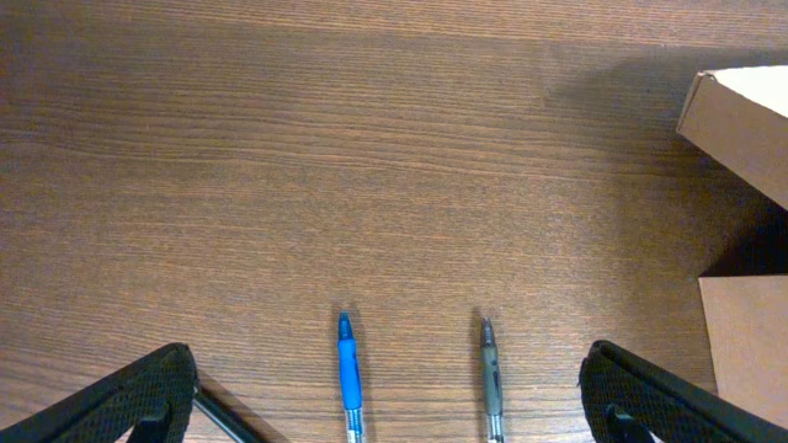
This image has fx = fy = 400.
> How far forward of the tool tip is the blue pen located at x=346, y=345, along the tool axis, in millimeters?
roughly 117 mm
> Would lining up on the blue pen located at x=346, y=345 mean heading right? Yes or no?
no
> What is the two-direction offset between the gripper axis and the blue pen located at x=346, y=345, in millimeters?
30 mm to the left, 104 mm down
